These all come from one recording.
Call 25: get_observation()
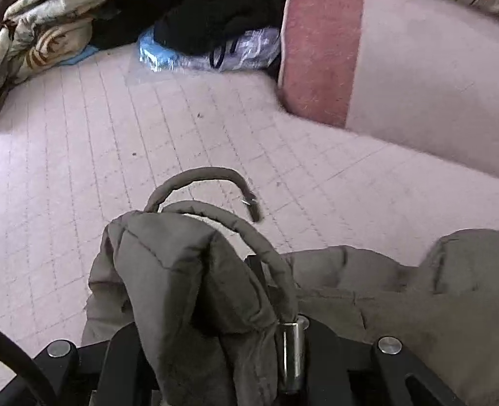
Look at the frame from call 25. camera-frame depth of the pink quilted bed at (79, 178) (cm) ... 32.7
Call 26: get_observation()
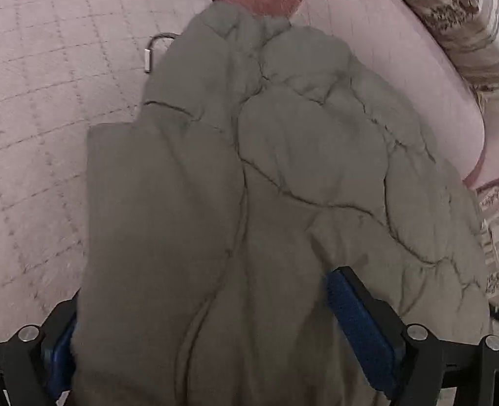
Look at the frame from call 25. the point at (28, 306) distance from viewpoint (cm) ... 24.0
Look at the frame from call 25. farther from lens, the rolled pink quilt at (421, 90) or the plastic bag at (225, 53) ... plastic bag
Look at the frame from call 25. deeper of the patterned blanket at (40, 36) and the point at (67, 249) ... patterned blanket at (40, 36)
